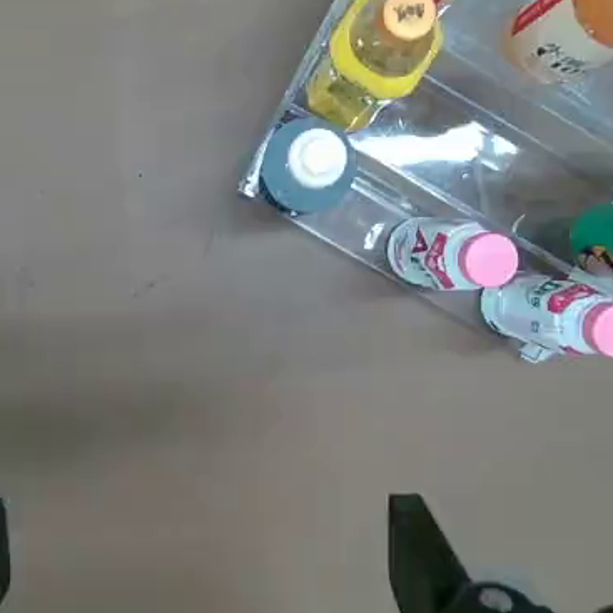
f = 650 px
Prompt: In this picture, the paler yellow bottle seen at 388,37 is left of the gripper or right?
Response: Right

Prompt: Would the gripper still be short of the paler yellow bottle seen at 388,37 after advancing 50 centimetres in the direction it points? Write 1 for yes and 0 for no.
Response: 0

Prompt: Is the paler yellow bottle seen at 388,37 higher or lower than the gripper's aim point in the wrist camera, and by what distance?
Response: 15.9 centimetres up

